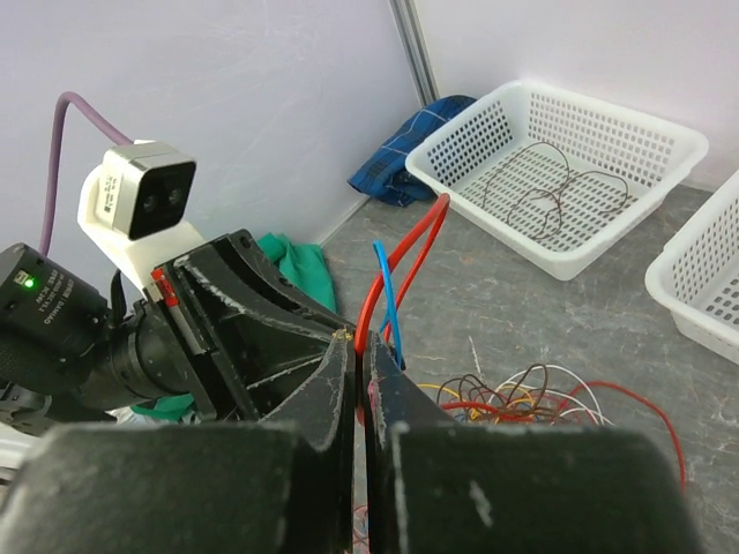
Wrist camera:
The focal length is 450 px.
what depth is the surface at column 114, row 239 at
(Unit: centimeters)
=> 22.7 centimetres
How far does the camera sit from the surface at column 338, row 305 (centimeters)?
=> 74.4 centimetres
When you look at this picture and think about how far things are from the camera, which would you say is nearer, the surface at column 640, row 23 or the surface at column 483, row 61?
=> the surface at column 640, row 23
Guess how far the surface at column 692, row 82 is from the lens. (Unit: centimeters)
=> 56.9 centimetres
Depth of the surface at column 136, row 94 from the viewer (centimeters)?
=> 62.0 centimetres
